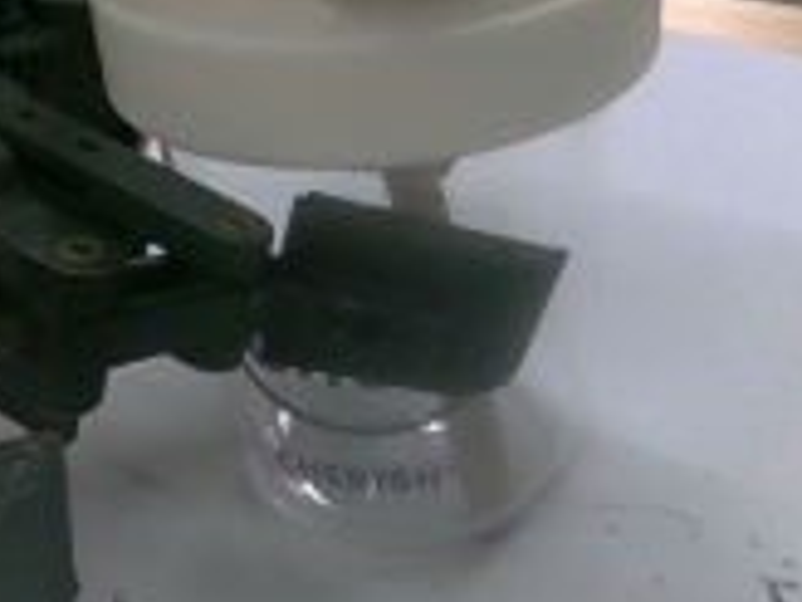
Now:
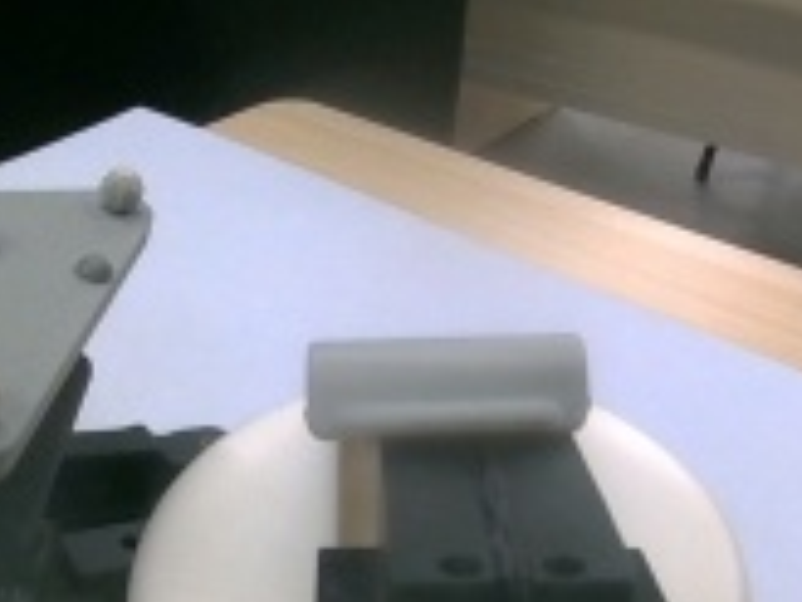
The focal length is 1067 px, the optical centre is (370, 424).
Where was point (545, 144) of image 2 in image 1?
hidden
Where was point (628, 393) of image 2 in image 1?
hidden
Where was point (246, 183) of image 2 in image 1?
out of view
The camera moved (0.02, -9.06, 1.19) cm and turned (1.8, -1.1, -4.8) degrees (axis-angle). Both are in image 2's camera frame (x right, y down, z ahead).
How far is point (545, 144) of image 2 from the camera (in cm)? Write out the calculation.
In image 1: hidden, so can't triangulate
Depth ≈ 215.2 cm
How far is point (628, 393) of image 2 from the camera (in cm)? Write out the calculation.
In image 1: hidden, so can't triangulate
Depth ≈ 34.8 cm
